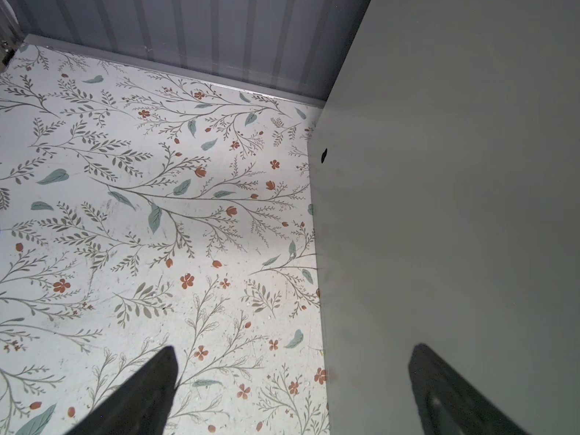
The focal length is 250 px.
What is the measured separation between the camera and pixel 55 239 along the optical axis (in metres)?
0.291

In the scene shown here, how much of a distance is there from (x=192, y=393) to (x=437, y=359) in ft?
0.898

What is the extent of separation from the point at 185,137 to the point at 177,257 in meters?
0.180

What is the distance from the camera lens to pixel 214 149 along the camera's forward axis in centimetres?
39.4

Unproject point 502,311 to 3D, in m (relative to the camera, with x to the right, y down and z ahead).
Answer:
(0.103, 0.043, 0.118)

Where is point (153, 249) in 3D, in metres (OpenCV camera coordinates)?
(-0.171, 0.037, 0.313)

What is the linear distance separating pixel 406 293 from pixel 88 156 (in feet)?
1.356

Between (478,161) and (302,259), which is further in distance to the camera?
(302,259)

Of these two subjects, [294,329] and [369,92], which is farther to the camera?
[294,329]

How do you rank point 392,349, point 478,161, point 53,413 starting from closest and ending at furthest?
point 478,161 → point 392,349 → point 53,413

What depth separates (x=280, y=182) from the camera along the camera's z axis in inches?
15.73

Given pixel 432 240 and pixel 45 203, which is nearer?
pixel 432 240

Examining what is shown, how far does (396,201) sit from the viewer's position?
0.651 ft

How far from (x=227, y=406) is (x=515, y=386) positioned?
26.1cm

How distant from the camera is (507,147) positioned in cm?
11.9

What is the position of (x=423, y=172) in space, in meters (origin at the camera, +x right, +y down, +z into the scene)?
(0.094, -0.030, 0.172)

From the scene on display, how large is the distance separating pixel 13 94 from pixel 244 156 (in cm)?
32.0

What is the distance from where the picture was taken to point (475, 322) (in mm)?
130

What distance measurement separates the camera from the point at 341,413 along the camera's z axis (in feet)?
0.854

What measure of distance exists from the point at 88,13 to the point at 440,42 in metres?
0.515

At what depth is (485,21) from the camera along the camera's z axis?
13.4 centimetres

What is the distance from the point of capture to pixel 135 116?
0.382 m

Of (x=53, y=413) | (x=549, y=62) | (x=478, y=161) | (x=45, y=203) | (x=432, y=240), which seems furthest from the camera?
(x=45, y=203)
